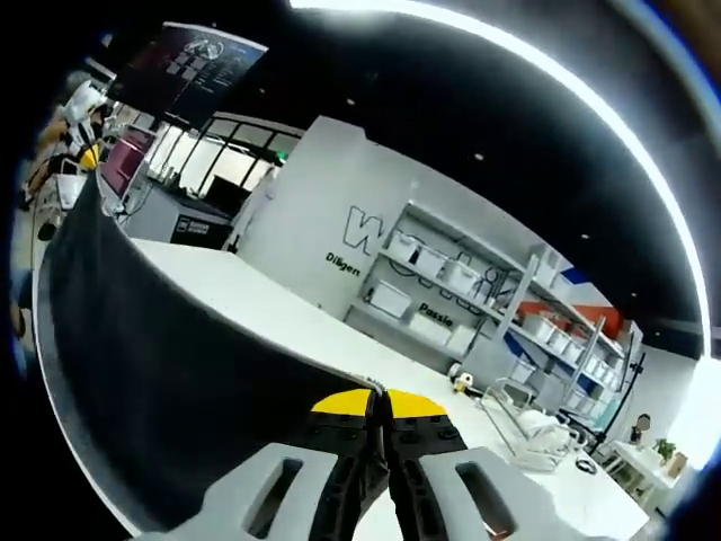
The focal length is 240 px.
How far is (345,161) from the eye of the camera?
280.4 cm

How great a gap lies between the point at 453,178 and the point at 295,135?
274.4 centimetres

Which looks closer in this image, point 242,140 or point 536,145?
point 536,145

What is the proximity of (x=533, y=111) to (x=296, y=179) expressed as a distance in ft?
9.02

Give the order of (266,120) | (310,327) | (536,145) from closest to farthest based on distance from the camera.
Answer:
(310,327), (536,145), (266,120)

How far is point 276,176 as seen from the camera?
107.33 inches

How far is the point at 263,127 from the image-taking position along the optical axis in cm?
344.7

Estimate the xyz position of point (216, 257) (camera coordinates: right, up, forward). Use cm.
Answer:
(-78.7, 11.7, 100.2)

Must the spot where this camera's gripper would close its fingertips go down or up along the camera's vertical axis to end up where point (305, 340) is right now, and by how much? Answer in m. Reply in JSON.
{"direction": "down", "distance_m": 0.145}

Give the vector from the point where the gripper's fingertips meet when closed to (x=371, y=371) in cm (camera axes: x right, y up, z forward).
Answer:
(-2.2, -26.1, 66.6)

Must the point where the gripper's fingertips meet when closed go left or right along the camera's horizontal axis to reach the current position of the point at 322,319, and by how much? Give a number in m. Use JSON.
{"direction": "left", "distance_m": 0.249}

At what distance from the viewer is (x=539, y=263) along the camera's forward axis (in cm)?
218.8

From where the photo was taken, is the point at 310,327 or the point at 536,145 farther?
the point at 536,145

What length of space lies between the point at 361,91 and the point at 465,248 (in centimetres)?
223.2

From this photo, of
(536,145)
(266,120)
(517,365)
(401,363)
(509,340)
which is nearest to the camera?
(401,363)

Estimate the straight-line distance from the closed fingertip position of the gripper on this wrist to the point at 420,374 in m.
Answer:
0.99

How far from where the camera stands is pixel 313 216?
2.85m

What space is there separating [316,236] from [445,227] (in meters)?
1.56

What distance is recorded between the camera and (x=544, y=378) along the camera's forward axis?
7.381ft

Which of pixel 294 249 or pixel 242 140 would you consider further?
pixel 242 140

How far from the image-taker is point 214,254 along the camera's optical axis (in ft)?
3.36

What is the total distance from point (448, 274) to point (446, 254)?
0.64 metres

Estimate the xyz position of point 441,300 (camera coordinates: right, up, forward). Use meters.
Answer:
(0.817, -0.238, 2.833)

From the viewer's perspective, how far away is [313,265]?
290.7 centimetres

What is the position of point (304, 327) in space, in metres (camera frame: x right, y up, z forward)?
(-0.263, -0.176, 0.865)

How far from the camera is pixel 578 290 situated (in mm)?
2752

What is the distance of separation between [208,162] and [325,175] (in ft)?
9.82
